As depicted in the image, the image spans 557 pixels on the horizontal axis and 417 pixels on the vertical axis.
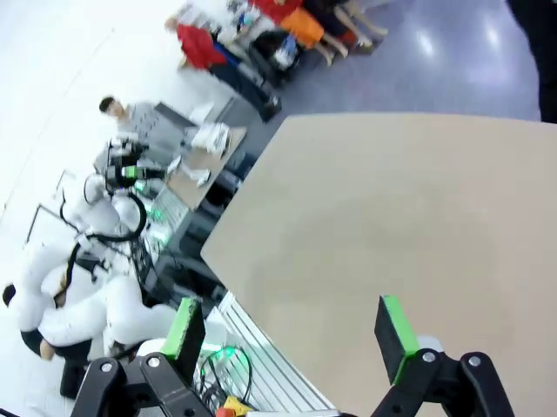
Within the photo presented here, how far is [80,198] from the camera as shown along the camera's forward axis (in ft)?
2.550

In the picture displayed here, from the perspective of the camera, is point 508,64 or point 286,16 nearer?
point 508,64

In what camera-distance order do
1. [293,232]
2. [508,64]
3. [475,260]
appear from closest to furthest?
1. [475,260]
2. [293,232]
3. [508,64]

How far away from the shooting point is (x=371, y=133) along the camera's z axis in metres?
0.735

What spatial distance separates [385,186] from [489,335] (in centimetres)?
36.6

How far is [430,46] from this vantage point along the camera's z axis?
2.122 meters

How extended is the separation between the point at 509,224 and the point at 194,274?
97.27 inches

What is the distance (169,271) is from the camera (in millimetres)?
2260

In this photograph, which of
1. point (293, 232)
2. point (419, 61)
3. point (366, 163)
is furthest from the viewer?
point (419, 61)

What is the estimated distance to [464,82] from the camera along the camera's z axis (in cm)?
169.9

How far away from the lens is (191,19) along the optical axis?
3.624 metres

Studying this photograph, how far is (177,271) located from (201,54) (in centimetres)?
228.6

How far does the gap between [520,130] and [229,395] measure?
3.245 feet

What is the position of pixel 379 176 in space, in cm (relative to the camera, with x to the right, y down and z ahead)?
(21.2, -7.9, 64.6)

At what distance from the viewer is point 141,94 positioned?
3.617 m

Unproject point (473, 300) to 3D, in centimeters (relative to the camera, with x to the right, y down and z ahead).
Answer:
(27.6, 12.4, 38.0)

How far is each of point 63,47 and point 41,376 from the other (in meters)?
3.798

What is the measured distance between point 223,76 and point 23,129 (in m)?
2.681

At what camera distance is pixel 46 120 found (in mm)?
3074

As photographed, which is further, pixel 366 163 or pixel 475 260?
pixel 366 163

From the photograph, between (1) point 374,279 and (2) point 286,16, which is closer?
(1) point 374,279

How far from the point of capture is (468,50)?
177.7 centimetres

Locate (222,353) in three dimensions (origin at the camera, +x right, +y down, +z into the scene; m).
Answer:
(-0.184, 0.445, 0.927)
